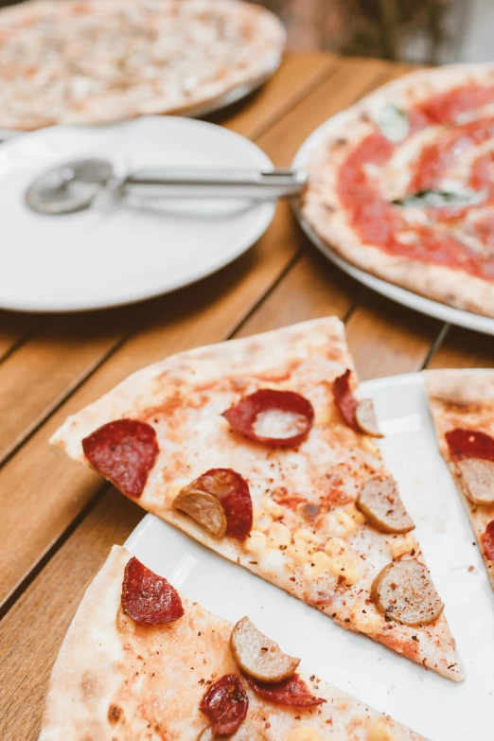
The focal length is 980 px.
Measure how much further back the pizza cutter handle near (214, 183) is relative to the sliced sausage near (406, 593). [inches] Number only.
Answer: 6.4
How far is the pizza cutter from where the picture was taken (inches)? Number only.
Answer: 23.2
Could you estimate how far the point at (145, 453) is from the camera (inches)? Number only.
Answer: 17.6
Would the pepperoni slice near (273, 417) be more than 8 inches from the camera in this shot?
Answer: Yes.
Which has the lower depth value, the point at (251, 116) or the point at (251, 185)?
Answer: point at (251, 185)
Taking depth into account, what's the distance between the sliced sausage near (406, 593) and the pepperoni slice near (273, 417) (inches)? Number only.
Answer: 4.1
